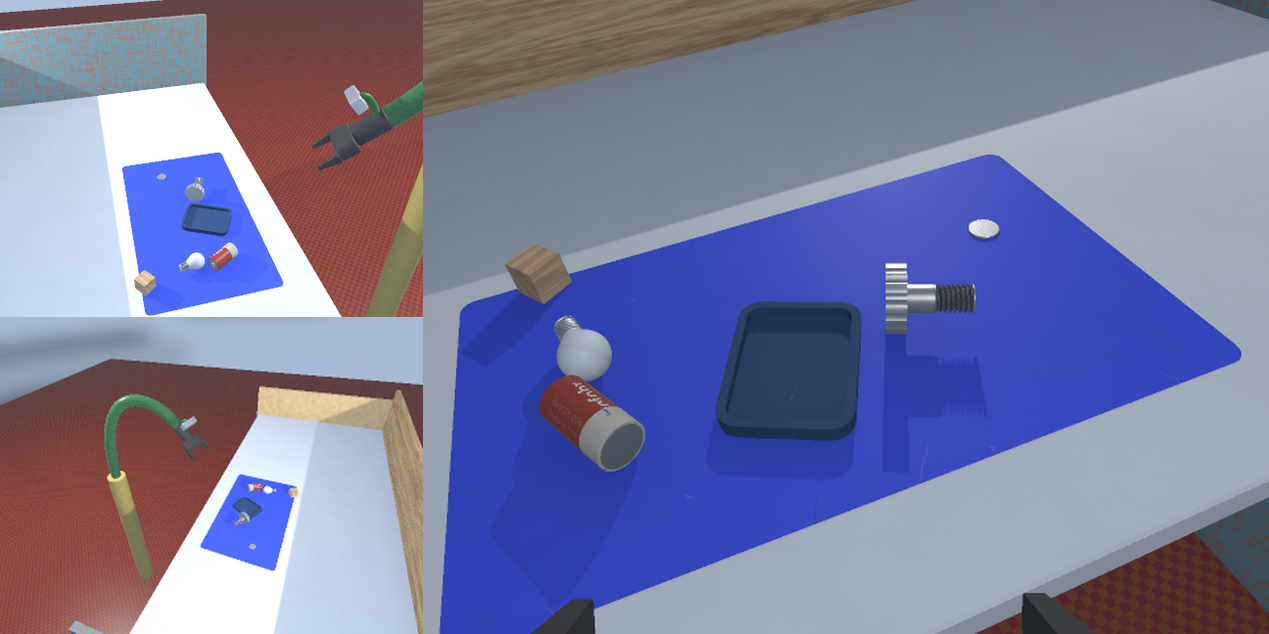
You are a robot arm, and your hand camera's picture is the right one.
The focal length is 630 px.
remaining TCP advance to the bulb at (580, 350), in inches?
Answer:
That'd be 11.2in.
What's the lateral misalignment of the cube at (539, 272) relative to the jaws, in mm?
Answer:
Around 201mm to the left.
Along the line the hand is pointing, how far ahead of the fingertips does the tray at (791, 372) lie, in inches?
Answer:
11.5in ahead.
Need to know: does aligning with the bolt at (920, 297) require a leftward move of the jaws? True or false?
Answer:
False
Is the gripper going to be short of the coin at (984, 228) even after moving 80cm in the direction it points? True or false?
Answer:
False
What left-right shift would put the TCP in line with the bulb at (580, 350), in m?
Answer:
Best guess: 0.143m to the left.
